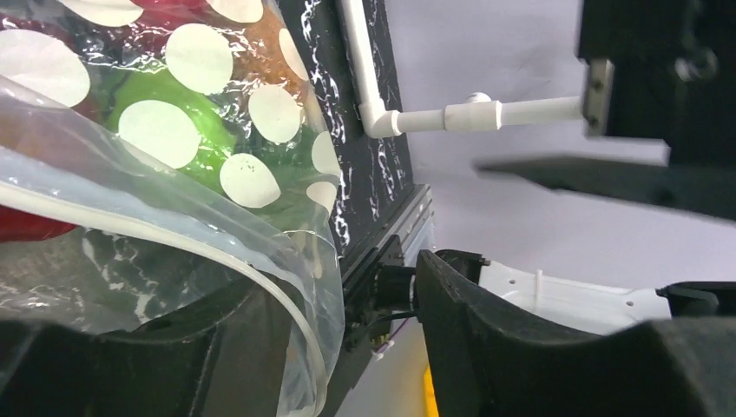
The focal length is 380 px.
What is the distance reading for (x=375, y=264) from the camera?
529 millimetres

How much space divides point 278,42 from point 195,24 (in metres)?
0.043

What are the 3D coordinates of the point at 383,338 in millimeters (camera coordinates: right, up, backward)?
(33, -189, -562)

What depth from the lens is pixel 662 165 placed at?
0.166m

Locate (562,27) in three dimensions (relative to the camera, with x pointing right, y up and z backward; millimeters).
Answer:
(298, 273, -548)

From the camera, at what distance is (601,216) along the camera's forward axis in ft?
2.135

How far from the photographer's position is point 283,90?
0.635 ft

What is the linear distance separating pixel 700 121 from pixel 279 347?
20.9 cm

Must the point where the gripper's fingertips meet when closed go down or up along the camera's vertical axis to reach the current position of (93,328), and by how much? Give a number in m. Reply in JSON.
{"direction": "down", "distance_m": 0.048}

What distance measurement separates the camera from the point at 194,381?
0.062m

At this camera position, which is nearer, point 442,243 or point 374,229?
point 374,229

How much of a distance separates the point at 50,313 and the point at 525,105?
1.450 feet

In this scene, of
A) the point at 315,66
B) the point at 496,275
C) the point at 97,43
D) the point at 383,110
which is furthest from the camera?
the point at 383,110

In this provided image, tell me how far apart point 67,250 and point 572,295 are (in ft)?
1.505

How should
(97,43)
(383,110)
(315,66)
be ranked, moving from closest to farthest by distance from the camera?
(97,43)
(315,66)
(383,110)

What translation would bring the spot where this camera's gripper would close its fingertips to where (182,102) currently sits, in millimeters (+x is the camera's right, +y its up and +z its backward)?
(-72, 63, -7)

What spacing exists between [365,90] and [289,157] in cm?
31.6

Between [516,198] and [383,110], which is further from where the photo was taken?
[516,198]

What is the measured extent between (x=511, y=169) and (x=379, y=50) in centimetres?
44.9

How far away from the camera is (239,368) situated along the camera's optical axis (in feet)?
0.276

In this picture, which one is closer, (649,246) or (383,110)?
(383,110)

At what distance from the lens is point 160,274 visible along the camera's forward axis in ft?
0.810

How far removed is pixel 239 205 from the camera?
0.167m

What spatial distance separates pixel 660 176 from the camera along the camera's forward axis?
16.4cm

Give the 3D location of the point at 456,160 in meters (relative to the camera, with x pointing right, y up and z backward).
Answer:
(0.179, 0.098, -0.710)

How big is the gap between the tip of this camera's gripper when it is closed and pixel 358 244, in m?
0.351

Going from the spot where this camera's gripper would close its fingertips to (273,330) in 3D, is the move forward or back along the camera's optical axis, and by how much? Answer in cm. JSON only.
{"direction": "back", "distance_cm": 3.4}
